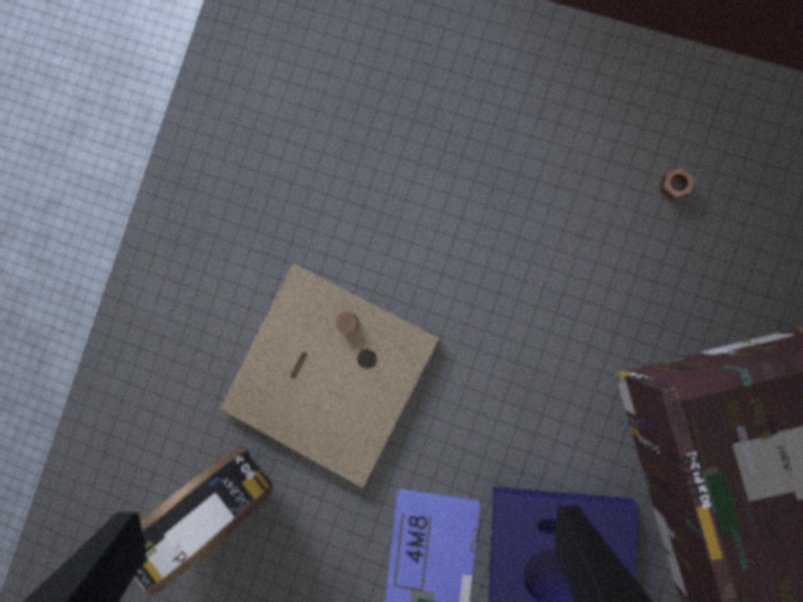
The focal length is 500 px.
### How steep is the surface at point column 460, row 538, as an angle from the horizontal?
~0°

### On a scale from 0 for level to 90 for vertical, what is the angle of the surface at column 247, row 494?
~69°

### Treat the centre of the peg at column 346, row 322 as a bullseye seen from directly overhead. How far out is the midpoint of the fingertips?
~6.1 centimeters

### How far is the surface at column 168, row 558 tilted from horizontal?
~1°

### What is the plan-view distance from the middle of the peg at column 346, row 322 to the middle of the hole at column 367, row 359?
~2.7 centimeters

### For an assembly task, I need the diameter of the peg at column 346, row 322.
~1.3 centimeters

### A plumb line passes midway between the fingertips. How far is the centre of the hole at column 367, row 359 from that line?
~3.6 centimeters

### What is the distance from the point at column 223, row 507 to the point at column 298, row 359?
~9.9 centimeters

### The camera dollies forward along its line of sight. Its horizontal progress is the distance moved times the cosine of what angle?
~84°

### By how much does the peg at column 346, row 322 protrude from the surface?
~0.7 centimeters

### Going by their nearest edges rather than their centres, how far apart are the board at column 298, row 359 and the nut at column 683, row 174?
~16.8 centimeters

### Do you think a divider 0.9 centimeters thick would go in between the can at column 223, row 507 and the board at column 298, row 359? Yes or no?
Yes

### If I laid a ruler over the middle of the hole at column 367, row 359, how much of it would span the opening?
~1.3 centimeters

